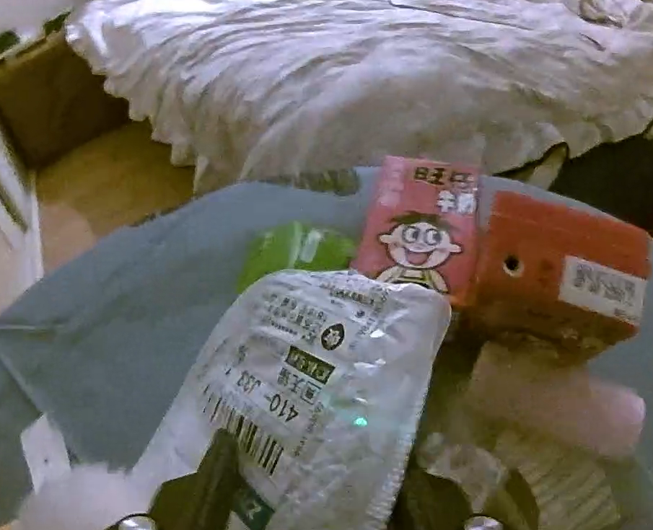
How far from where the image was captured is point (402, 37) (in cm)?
59.3

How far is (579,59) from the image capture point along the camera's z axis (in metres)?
0.599

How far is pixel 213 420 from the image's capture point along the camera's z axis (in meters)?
0.121

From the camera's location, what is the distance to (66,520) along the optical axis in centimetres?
9.9

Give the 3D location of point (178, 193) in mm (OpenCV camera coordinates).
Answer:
(-437, -223, 1285)

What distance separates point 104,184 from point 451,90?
1.313 meters

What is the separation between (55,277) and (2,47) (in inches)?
82.61

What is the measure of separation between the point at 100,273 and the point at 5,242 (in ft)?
3.622

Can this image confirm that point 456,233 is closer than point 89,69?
Yes

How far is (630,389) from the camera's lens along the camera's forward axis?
0.529 ft

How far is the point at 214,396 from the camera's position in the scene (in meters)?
0.126

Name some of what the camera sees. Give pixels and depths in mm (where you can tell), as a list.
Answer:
- clear plastic wrapper [322,376]
- white rumpled duvet [373,73]: 500 mm
- green packet [294,253]: 224 mm

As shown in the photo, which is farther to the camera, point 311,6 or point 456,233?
point 311,6

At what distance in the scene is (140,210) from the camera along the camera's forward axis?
1.261 meters

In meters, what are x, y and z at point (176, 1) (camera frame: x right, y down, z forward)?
(-0.541, -1.029, 1.428)

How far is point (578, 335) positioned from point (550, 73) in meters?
0.584

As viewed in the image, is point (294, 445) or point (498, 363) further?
point (498, 363)

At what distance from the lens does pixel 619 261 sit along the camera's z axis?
113mm
